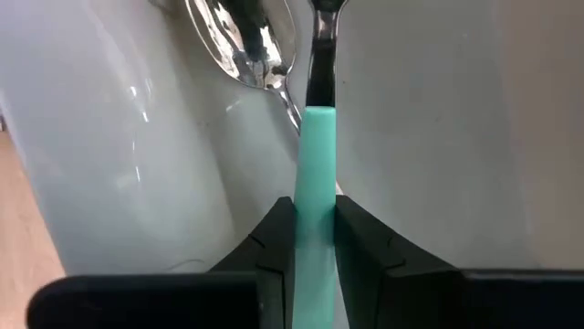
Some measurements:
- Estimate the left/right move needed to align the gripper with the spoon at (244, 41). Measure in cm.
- For the spoon at (244, 41): 2.9 centimeters left.
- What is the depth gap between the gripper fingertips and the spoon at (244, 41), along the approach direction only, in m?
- Roughly 0.027 meters.
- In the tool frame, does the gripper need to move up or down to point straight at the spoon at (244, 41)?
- Go up.
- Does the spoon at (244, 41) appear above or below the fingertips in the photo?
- In the photo, the spoon at (244, 41) is above the fingertips.
